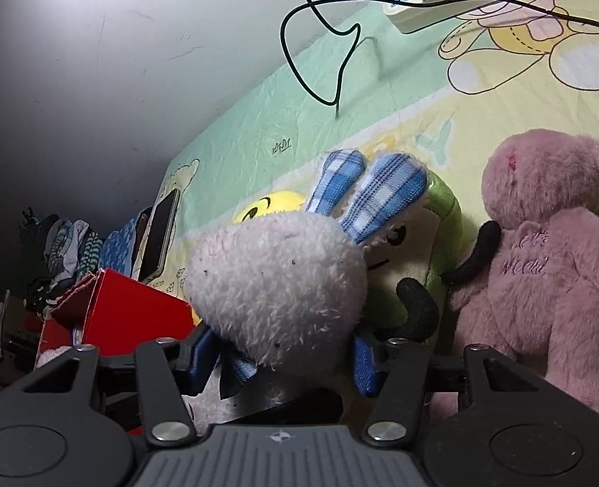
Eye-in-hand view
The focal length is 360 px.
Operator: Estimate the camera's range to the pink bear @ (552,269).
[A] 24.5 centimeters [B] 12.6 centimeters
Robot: [B] 12.6 centimeters
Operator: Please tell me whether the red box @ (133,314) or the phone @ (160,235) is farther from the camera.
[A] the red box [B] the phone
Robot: [B] the phone
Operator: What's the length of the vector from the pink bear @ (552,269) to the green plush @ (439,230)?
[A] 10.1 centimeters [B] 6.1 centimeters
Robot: [B] 6.1 centimeters
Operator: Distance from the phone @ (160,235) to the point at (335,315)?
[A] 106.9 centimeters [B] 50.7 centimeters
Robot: [B] 50.7 centimeters
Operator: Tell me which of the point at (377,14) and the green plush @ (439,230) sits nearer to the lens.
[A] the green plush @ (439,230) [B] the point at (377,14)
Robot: [A] the green plush @ (439,230)
